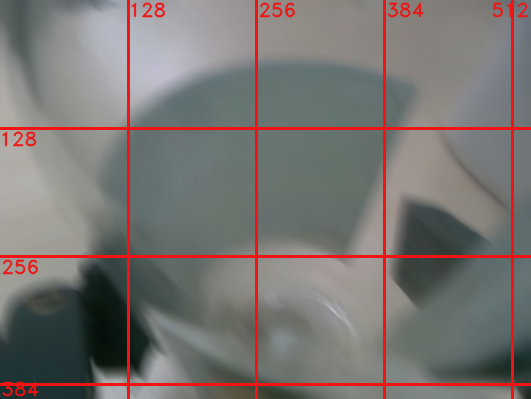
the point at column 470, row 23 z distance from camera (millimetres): 401
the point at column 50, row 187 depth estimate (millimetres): 185
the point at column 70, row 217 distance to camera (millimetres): 177
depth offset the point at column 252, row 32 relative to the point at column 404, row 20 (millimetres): -58
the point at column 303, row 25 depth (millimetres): 345
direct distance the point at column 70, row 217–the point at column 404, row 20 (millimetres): 375
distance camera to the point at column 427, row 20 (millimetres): 390
